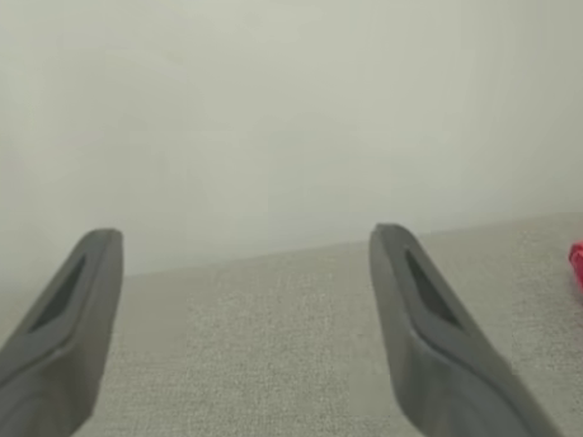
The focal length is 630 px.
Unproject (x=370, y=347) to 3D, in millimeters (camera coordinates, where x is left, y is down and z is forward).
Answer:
(-40, 65, 318)

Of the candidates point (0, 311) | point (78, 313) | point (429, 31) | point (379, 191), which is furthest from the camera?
point (379, 191)

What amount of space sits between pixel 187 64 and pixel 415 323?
19.02 inches

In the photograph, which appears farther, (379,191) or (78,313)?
(379,191)

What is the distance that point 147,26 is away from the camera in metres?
0.525

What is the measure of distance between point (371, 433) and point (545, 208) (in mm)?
383

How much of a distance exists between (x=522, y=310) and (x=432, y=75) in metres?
0.268

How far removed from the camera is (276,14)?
1.704 ft

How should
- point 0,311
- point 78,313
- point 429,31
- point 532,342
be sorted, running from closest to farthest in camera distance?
point 78,313
point 532,342
point 0,311
point 429,31

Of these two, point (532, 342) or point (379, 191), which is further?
point (379, 191)

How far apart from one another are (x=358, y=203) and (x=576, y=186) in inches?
7.62

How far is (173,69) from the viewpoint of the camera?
539mm

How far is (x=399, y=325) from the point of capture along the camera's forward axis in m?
0.093

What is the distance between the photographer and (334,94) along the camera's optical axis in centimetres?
54.3

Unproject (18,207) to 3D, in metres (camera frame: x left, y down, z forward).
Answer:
(0.264, -0.011, 0.593)

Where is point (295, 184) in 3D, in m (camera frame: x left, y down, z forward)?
(-0.003, -0.032, 0.576)

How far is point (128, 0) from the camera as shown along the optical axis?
51.8 centimetres

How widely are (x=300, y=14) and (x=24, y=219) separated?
1.066 feet

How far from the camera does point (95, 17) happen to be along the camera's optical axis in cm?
52.4

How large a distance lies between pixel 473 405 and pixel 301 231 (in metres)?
0.516

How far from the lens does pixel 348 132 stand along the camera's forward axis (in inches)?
21.89

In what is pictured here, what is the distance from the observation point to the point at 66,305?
0.091 m

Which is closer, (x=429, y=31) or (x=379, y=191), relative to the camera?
(x=429, y=31)
